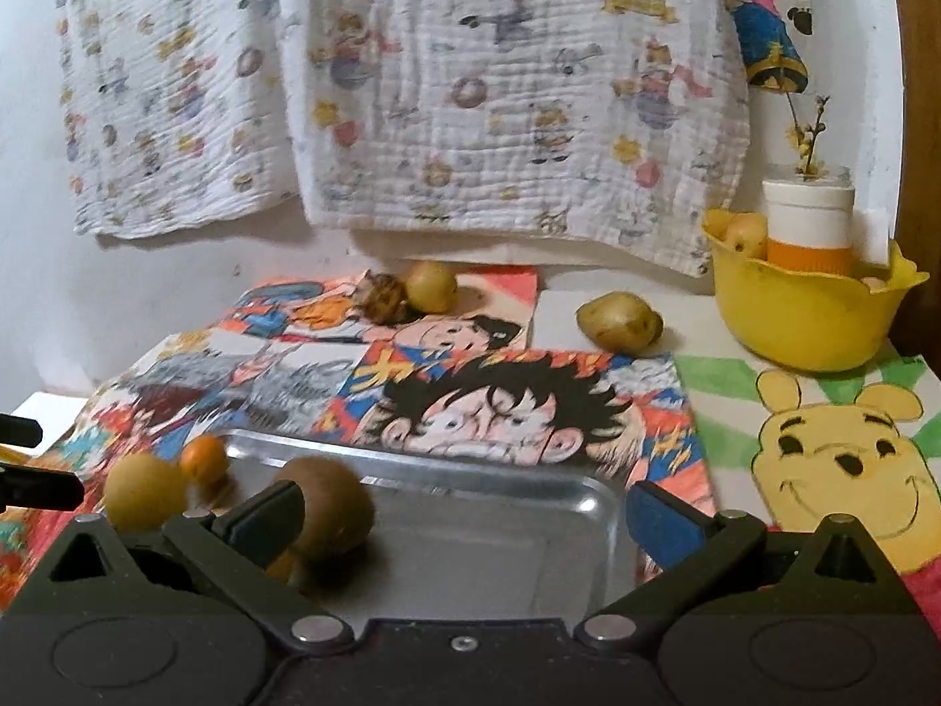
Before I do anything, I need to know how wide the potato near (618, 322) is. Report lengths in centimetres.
6.0cm
